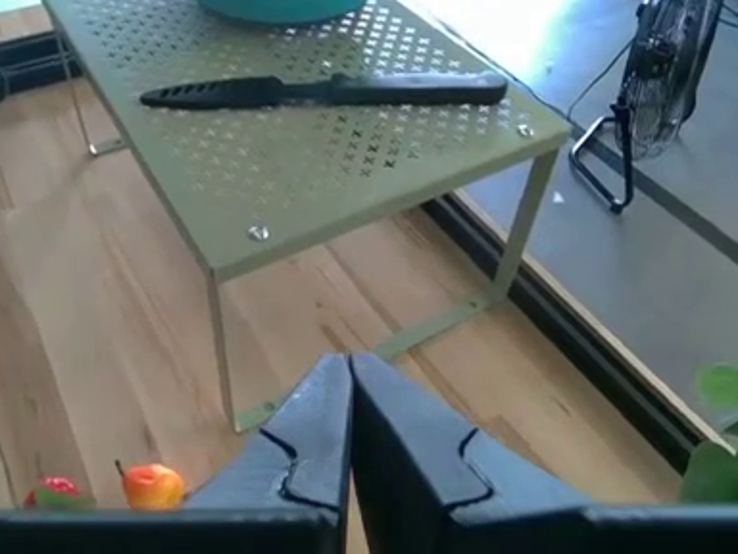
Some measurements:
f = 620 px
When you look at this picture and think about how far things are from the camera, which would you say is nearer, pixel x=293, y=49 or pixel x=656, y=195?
Pixel x=293, y=49 is the nearer one.
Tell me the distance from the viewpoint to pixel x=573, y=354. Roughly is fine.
Roughly 452mm.
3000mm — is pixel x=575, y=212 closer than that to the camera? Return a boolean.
True
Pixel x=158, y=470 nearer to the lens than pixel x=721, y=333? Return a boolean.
True
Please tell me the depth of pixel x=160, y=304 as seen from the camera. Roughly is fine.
I'd say 444mm.
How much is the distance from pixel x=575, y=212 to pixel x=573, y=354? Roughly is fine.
About 1498mm.
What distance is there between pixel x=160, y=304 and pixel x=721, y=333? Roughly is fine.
approx 1569mm
